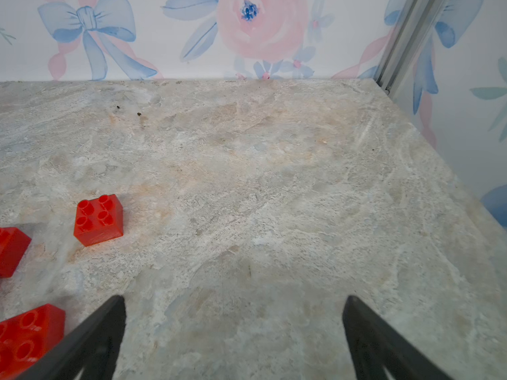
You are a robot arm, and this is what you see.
left or right to line up w/ the small red square at (99,213)?
Answer:
left
What's the depth of the small red square at (99,213) in this frame in centimetres?
Answer:
19.0
